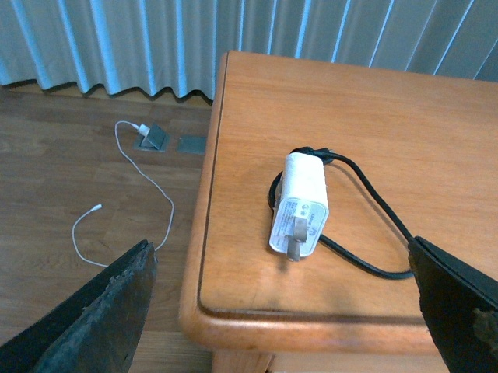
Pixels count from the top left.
How far away from the fingertips is the charger at (301, 203)?
[a] 0.062 m
[b] 0.040 m
Answer: a
